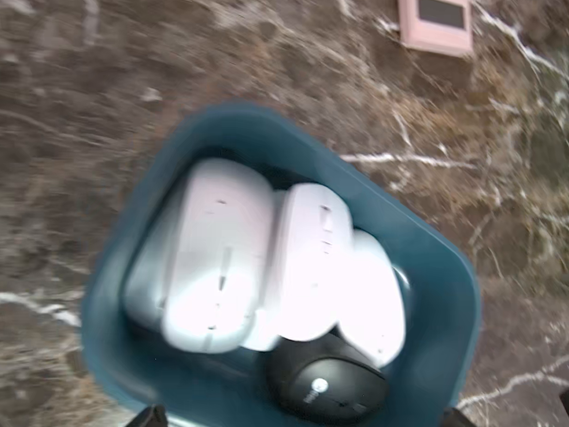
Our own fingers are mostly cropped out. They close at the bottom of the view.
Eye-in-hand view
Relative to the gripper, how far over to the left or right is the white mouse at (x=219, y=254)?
0.044 m to the left, approximately.
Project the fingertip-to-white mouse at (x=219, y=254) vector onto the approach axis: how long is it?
Still 0.089 m.
